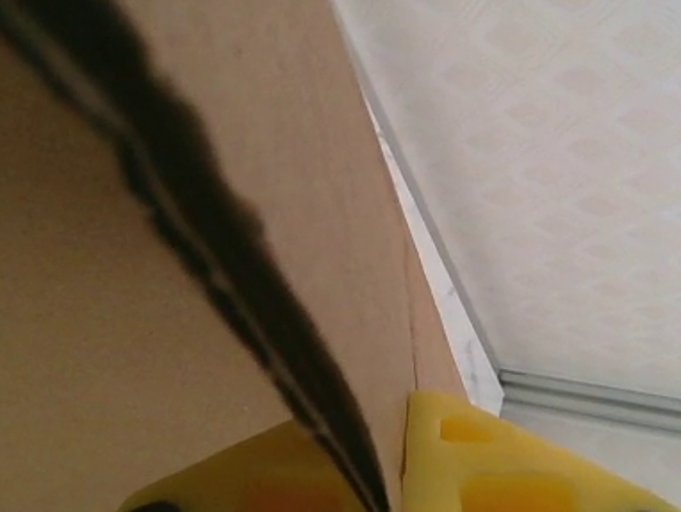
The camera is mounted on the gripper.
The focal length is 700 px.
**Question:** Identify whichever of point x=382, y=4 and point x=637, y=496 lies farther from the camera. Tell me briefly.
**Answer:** Point x=382, y=4 is deeper.

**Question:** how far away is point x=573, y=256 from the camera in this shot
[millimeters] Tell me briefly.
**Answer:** 560 millimetres, roughly.

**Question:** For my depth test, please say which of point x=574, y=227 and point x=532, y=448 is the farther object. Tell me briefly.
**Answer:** Looks like point x=574, y=227.

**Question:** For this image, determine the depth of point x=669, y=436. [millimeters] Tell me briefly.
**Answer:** About 752 millimetres from the camera.

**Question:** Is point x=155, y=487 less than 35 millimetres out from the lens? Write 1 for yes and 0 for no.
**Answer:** 0

